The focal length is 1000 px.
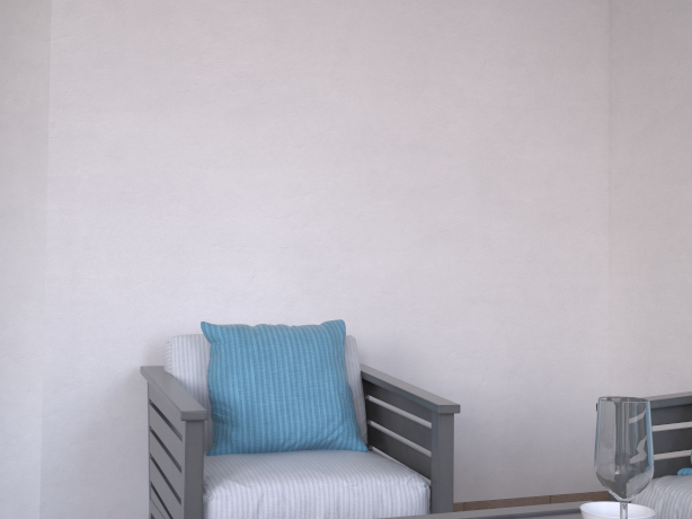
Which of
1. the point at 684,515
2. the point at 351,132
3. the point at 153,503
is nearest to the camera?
the point at 684,515

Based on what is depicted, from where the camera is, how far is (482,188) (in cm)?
397

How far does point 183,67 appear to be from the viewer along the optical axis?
348cm

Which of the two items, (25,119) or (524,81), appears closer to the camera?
(25,119)

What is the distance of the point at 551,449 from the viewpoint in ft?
13.4

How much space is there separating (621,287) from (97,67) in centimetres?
225

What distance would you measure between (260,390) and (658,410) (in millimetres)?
1190

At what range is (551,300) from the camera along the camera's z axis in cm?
409

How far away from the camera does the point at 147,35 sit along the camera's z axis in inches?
135

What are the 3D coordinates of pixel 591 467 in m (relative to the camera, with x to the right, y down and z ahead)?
(1.00, 0.85, 4.15)

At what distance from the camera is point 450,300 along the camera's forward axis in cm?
390

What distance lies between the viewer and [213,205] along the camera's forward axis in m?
3.51

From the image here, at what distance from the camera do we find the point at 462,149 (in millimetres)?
3934

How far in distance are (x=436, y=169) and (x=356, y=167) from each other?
342mm

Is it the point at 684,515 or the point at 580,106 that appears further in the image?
the point at 580,106

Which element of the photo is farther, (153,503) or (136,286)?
(136,286)

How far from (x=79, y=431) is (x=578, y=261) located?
6.91 ft

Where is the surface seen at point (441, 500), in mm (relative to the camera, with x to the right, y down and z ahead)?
(269, 682, 2852)

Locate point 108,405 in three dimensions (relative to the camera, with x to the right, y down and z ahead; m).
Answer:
(-0.80, 0.49, 3.35)

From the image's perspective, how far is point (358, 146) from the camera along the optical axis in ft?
12.3

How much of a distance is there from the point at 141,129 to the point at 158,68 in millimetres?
223

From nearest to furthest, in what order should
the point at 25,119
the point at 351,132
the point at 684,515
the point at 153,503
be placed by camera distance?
the point at 684,515
the point at 153,503
the point at 25,119
the point at 351,132

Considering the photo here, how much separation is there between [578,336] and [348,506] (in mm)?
1709
